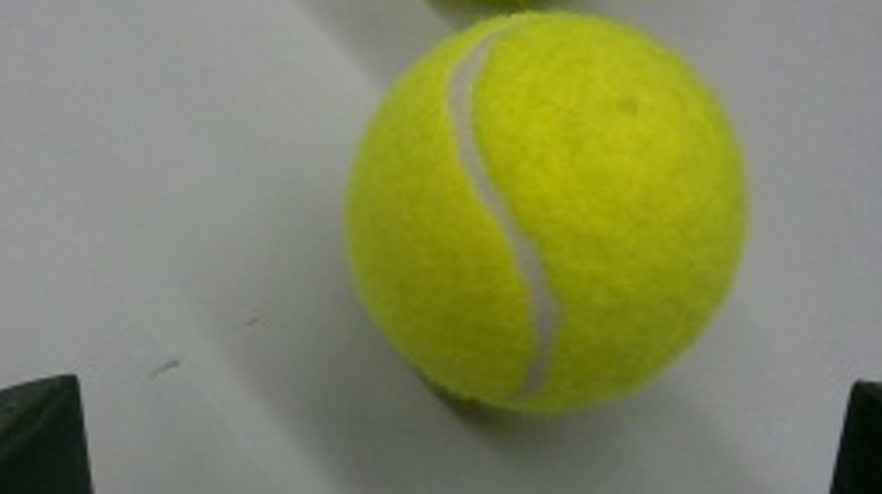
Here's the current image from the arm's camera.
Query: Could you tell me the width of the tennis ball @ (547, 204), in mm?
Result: 60 millimeters
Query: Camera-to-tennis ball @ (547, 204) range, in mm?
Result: 101 millimeters
